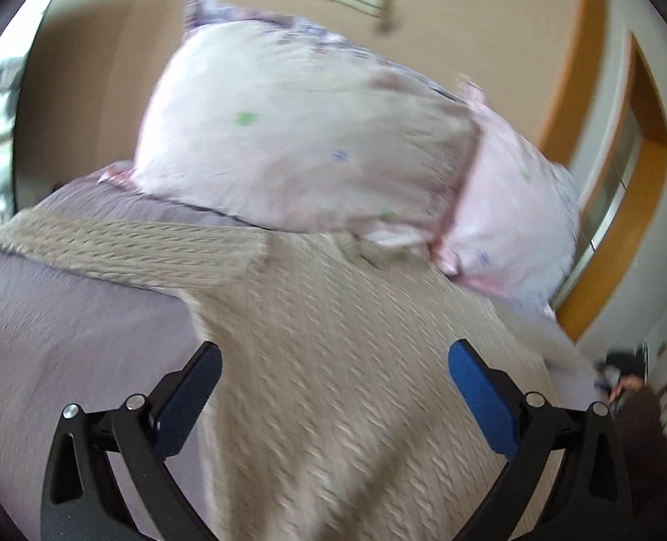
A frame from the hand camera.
In this picture, how far from the camera is the sweater at (360, 400)? -> Approximately 0.201 meters.
What depth does the camera see pixel (492, 73) at? -> Approximately 0.416 meters.
Depth estimate for pixel (141, 141), please. -> Approximately 0.290 meters.
Pixel (513, 390) further away than pixel (223, 79)? Answer yes or no. -> No.
So how far away from us is pixel (254, 82) in this picture? -> Approximately 0.285 meters.
